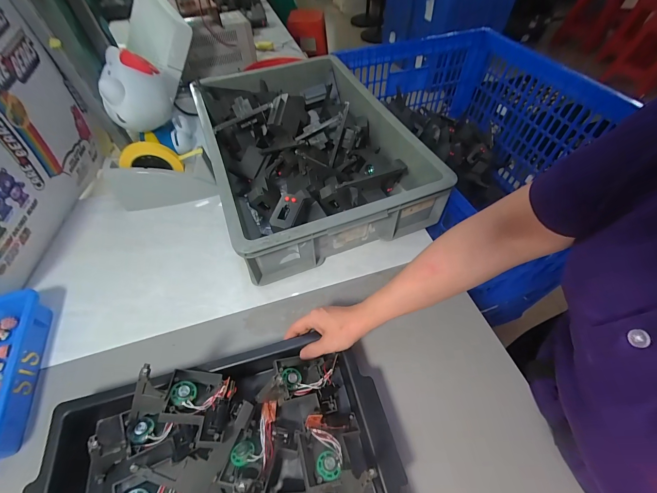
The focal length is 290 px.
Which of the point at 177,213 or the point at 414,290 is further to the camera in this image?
the point at 177,213

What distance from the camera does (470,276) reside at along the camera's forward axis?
1.101 ft

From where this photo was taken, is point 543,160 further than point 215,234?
Yes

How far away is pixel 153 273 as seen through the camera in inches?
22.06

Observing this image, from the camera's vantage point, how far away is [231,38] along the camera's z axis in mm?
1029

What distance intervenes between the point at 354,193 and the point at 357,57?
632 millimetres

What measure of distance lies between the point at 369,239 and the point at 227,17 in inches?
42.53

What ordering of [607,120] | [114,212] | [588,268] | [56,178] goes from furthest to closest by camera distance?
[607,120], [114,212], [56,178], [588,268]

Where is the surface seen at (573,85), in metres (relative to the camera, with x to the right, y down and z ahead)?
(0.741, -0.487, 0.878)

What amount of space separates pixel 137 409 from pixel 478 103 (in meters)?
1.425

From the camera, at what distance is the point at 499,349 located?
0.429 metres

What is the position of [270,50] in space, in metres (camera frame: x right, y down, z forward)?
(-0.240, -0.812, 1.203)

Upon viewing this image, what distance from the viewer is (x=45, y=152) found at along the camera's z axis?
561mm

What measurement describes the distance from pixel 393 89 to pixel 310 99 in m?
0.445

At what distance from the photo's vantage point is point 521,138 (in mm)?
1055

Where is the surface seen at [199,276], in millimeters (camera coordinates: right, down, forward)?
(-247, 58, 557)

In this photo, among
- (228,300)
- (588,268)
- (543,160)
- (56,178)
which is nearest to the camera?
(588,268)

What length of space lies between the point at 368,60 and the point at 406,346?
3.166ft

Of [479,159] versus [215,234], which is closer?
[215,234]

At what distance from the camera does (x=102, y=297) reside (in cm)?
53.8

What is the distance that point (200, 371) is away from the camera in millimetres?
388

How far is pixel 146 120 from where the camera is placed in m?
0.707

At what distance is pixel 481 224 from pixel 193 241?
530 millimetres
